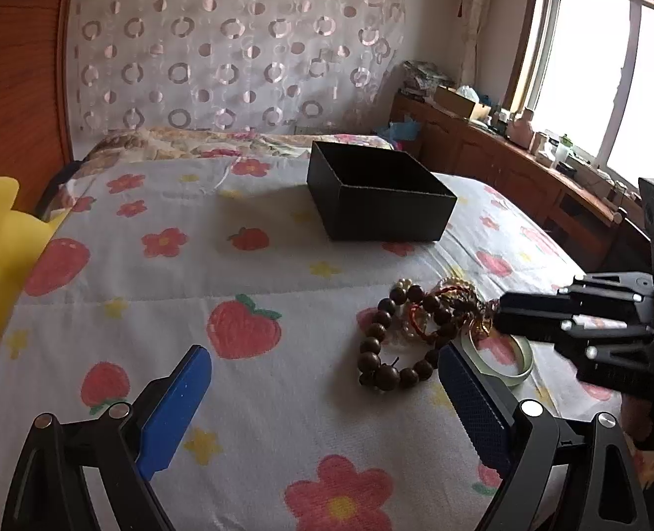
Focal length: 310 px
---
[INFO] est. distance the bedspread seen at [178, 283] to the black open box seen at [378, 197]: 18.2 cm
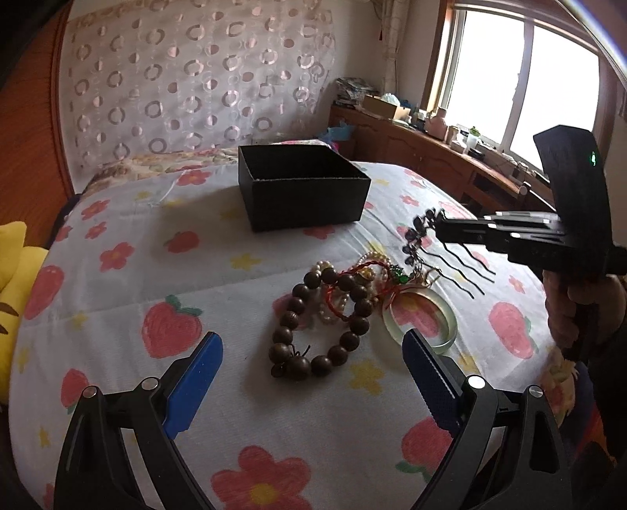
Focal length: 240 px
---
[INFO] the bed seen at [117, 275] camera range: 16.9 cm
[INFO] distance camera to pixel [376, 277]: 21.3 cm
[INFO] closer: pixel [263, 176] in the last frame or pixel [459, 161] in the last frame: pixel [263, 176] in the last frame
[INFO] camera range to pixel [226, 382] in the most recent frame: 12.9 cm
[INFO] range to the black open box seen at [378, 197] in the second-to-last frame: 26.2 cm
